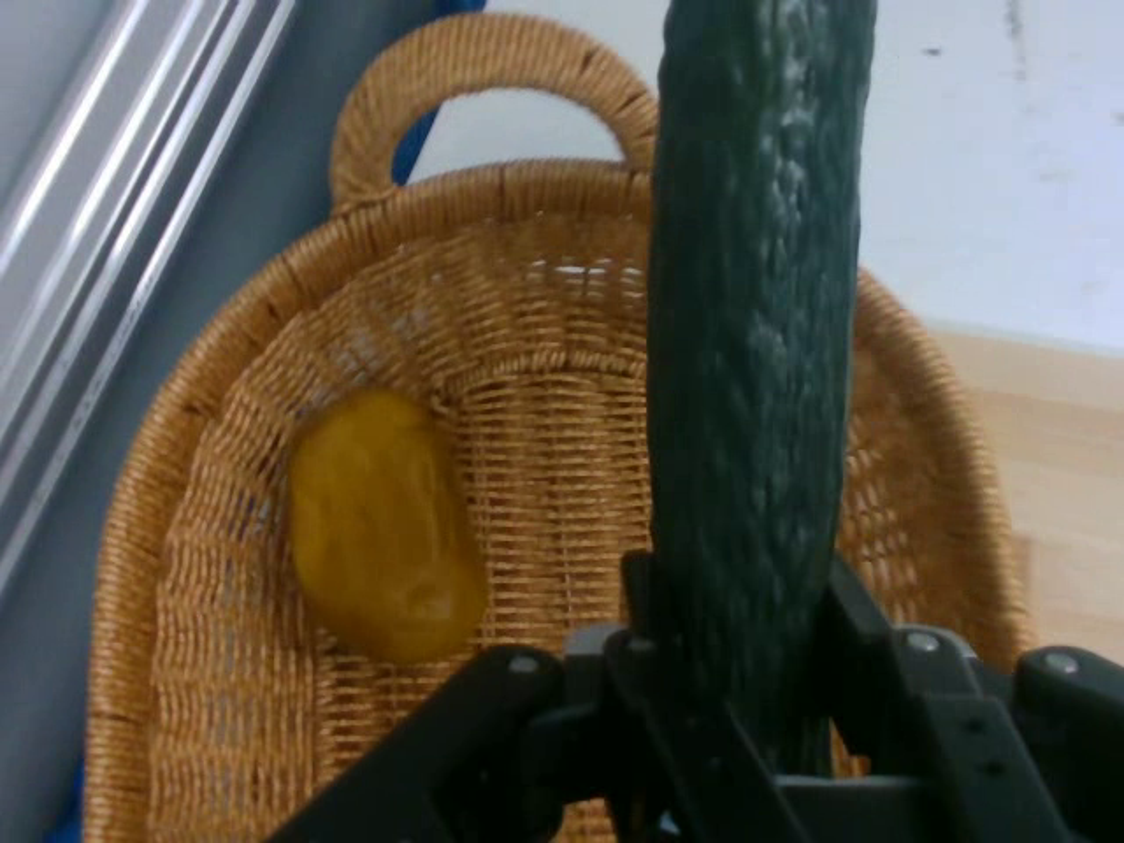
<question>In this picture, how far from the camera is the cucumber?</question>
<answer>about 5.5 in</answer>
<question>Please give distance of the cucumber near (763, 78) from the yellow fruit near (389, 562).</question>
<answer>about 8.8 in</answer>
<question>For a 1 in opening, is the yellow fruit narrow enough?</question>
<answer>no</answer>
<question>What's the physical length of the yellow fruit?</question>
<answer>about 3.4 in</answer>
